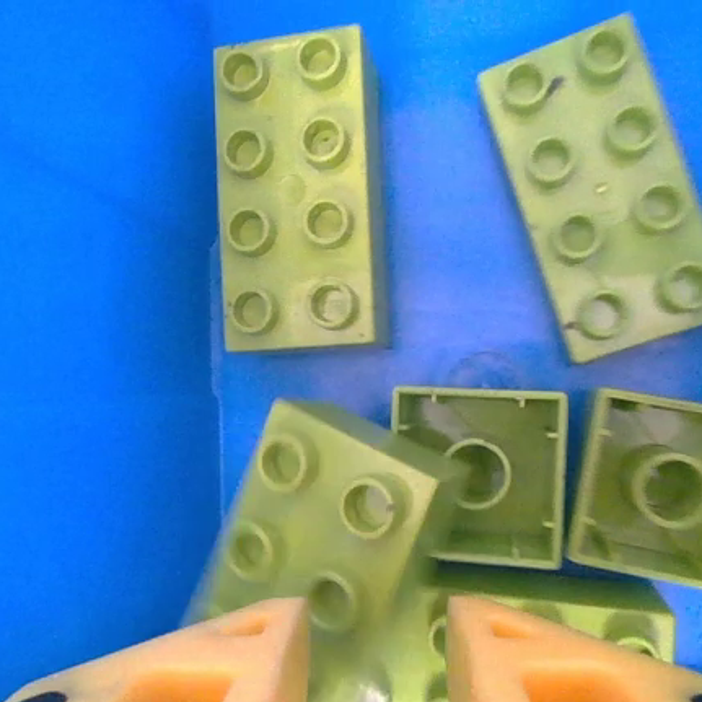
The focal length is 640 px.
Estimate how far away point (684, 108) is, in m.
0.129
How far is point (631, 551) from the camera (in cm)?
11.7
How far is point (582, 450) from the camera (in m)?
0.125
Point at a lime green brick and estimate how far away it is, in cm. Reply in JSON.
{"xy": [297, 96], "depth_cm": 12.5}
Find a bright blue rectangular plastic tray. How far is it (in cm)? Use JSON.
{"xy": [90, 280], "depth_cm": 10.6}
